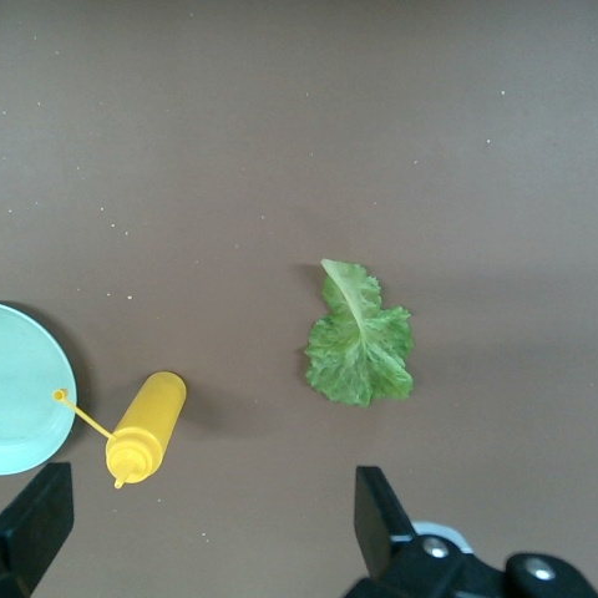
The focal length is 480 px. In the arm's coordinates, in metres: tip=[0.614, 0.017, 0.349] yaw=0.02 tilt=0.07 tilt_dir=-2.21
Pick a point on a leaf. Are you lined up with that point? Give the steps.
Leaf: pixel (361, 343)
Going straight down, the gripper lands at: (250, 300)
Gap right in the picture ≈ 0.114 m
Gap up in the picture ≈ -0.041 m
Picture right, in the arm's axes = (cos(yaw), sin(yaw)) = (cos(0.02), sin(0.02)) = (1.000, 0.020)
Picture up, in the arm's axes = (-sin(yaw), cos(yaw)) = (-0.020, 1.000)
Move = gap right × picture right + gap up × picture up = 0.114 × (1.000, 0.020) + (-0.041) × (-0.020, 1.000) = (0.115, -0.039) m
Target = tip + move = (0.614, 0.017) + (0.115, -0.039) = (0.729, -0.022) m
Distance to move = √(0.115² + (-0.039)²) = 0.121 m
Lined up (within 0.02 m)? 0.121 ≥ 0.02, so no
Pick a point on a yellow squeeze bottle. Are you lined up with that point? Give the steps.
Yellow squeeze bottle: pixel (137, 442)
Going straight down, the gripper lands at: (250, 300)
Gap right in the picture ≈ -0.088 m
Gap up in the picture ≈ -0.089 m
Picture right, in the arm's axes = (cos(yaw), sin(yaw)) = (cos(0.02), sin(0.02)) = (1.000, 0.020)
Picture up, in the arm's axes = (-sin(yaw), cos(yaw)) = (-0.020, 1.000)
Move = gap right × picture right + gap up × picture up = -0.088 × (1.000, 0.020) + (-0.089) × (-0.020, 1.000) = (-0.086, -0.091) m
Target = tip + move = (0.614, 0.017) + (-0.086, -0.091) = (0.528, -0.074) m
Distance to move = √((-0.086)² + (-0.091)²) = 0.125 m
Lined up (within 0.02 m)? 0.125 ≥ 0.02, so no
